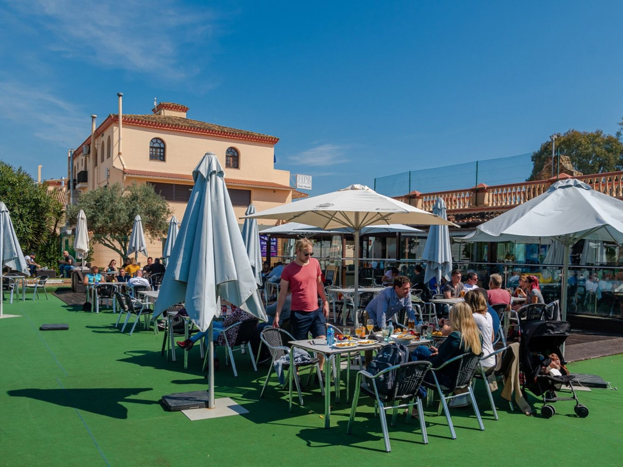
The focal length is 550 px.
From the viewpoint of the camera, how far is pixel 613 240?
402 inches

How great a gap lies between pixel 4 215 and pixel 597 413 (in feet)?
41.3

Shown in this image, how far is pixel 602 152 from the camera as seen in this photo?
41.7 metres

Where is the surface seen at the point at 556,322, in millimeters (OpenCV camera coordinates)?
(2755, 1005, 6181)

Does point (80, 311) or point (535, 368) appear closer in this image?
point (535, 368)

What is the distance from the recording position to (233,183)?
115 ft

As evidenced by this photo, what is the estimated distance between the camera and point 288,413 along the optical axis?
5800 millimetres

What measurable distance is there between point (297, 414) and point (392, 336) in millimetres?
1350

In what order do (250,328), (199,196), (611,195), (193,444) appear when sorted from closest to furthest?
1. (193,444)
2. (199,196)
3. (250,328)
4. (611,195)

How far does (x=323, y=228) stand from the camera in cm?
1040

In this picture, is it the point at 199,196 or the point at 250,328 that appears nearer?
the point at 199,196

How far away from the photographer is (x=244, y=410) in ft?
19.4

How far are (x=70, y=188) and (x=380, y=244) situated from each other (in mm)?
26928

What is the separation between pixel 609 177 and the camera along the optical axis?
17.8m

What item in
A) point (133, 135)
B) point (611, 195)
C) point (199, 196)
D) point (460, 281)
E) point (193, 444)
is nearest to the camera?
point (193, 444)

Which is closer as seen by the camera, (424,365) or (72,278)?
(424,365)

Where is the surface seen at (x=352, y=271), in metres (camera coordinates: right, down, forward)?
(1.45, 1.36, 19.69)

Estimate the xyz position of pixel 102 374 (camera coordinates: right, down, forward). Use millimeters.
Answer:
(-2798, 1893, 7410)

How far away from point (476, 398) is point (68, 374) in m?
5.25

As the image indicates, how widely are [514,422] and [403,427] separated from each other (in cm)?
117

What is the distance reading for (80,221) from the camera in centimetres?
2050

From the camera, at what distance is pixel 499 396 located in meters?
6.55

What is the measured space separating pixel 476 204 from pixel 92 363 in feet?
56.4
